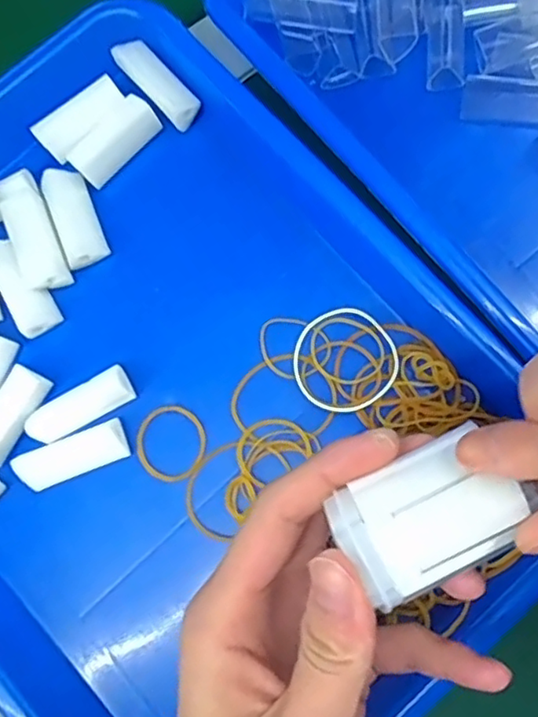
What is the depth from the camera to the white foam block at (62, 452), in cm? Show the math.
Edges: (19, 478), (125, 436)
Physical span across the line of sight ≈ 5.1 cm
Span in pixels = √((125 - 19)² + (478 - 436)²) = 114 px
Focal length ≈ 610 px
Distance = focal length · physical span / span in pixels = 610 · 5.1 / 114 = 27.3 cm
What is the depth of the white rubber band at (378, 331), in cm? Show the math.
Edges: (291, 361), (401, 361)
Physical span across the line of sight ≈ 5.0 cm
Span in pixels = 401 - 291 = 110 px
Distance = focal length · physical span / span in pixels = 610 · 5.0 / 110 = 27.7 cm
